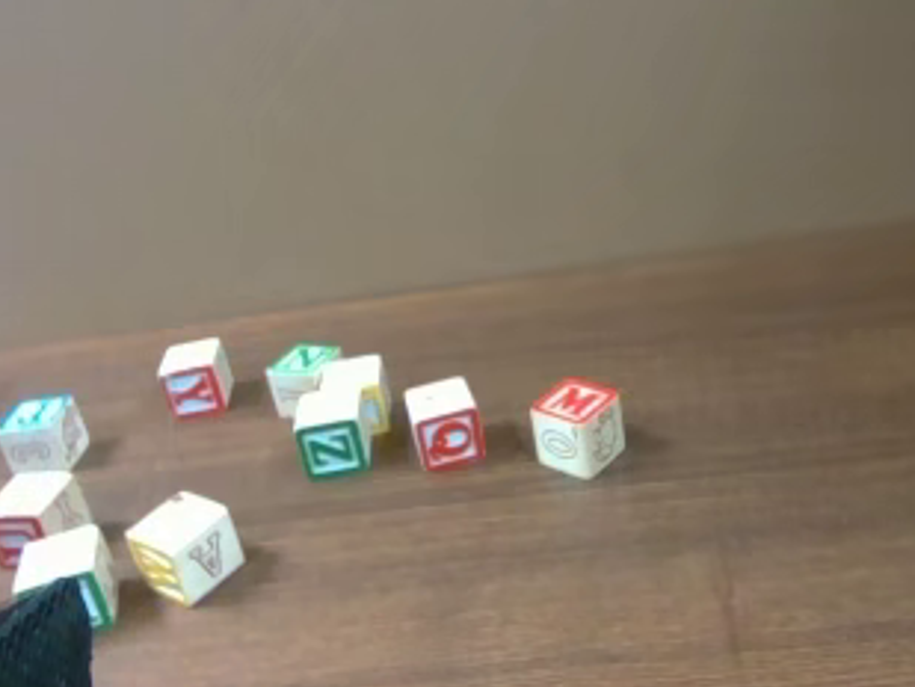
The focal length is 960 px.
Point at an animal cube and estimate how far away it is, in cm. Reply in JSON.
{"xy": [185, 540], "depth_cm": 38.2}
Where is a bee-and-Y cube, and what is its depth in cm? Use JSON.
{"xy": [39, 504], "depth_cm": 41.5}
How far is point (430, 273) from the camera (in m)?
0.641
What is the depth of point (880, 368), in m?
0.481
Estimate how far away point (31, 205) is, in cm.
60.8
